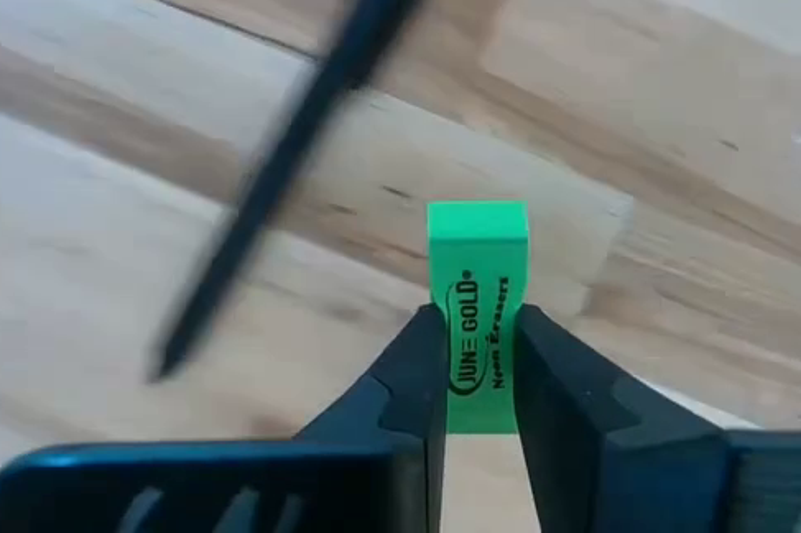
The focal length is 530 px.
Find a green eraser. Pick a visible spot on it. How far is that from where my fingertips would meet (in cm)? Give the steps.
Where the fingertips would meet: pixel (484, 328), depth ≈ 10.9 cm
Green eraser: pixel (476, 318), depth ≈ 10.1 cm
Forward = object depth - fingertip depth = 10.1 - 10.9 = -0.8 cm
Right of the fingertips ≈ -0.2 cm
Down from the fingertips ≈ -0.3 cm
Straight-line distance = √(forward² + right² + down²) = √((-0.8)² + (-0.2)² + (-0.3)²) = 0.9 cm
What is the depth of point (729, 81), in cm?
12.3
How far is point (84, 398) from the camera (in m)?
0.164
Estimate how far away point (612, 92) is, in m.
0.126
